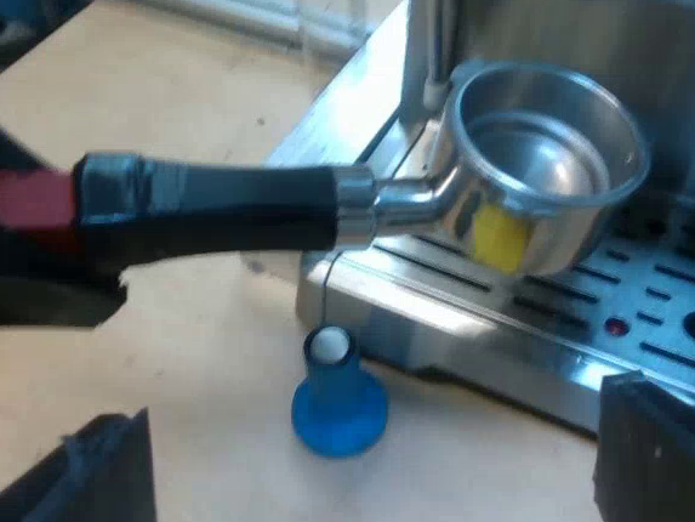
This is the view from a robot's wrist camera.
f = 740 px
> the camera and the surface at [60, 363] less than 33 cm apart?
no
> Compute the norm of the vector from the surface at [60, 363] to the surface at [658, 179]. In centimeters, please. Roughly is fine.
Roughly 34 cm.
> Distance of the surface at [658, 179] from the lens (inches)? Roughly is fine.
It's about 15 in away.
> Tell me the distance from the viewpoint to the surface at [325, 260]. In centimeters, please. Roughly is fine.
I'd say 39 cm.
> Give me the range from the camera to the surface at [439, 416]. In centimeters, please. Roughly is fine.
Maybe 39 cm.
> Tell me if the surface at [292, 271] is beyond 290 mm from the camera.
yes
